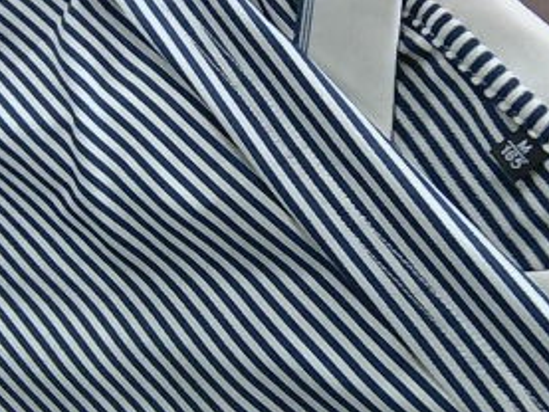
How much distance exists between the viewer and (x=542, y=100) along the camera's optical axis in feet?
0.97

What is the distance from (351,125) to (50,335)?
0.456 feet

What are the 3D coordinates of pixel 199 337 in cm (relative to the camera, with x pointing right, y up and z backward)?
(-2.6, -4.6, -31.8)

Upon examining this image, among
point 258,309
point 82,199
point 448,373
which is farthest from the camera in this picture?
point 82,199

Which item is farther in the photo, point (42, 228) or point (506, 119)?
point (42, 228)

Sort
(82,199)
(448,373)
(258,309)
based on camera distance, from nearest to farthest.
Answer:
(448,373) → (258,309) → (82,199)

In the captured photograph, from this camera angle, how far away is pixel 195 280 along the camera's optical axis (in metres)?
0.32

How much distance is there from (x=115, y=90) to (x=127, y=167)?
1.19 inches

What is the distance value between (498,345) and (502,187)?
5.4 cm

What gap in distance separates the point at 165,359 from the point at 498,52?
0.15 m

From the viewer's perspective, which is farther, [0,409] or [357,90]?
[0,409]

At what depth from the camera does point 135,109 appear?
335 mm

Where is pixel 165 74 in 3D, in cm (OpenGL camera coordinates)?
(-3.9, 4.7, -33.3)

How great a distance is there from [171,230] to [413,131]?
0.09 meters

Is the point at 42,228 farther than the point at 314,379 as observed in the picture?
Yes

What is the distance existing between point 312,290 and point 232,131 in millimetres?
60

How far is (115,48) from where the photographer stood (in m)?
0.34

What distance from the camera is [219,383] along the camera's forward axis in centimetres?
31.5

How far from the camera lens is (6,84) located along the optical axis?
361 millimetres

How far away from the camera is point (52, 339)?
34.3 centimetres

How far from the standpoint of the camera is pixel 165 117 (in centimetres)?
33.0

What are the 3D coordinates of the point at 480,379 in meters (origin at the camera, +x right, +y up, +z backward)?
(0.064, -0.054, -0.280)

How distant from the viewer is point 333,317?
0.30 meters
